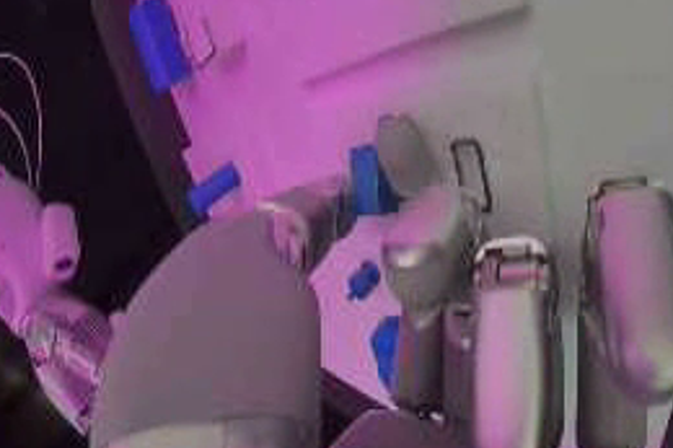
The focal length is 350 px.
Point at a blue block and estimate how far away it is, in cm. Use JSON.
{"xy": [164, 58], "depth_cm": 22.7}
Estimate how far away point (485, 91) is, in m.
0.110
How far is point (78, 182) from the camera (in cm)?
46.9
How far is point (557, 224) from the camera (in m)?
0.115
